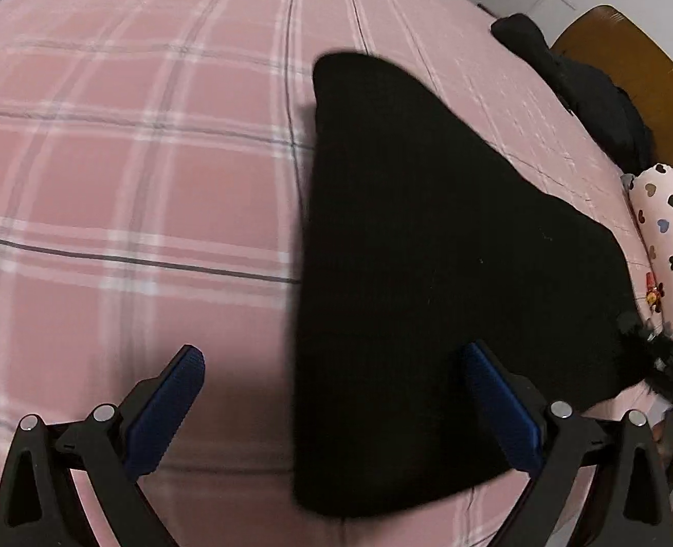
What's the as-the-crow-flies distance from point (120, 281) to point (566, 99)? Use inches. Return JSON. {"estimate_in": 39.4}
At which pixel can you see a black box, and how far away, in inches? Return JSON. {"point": null, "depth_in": null}
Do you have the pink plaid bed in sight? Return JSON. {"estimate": true}
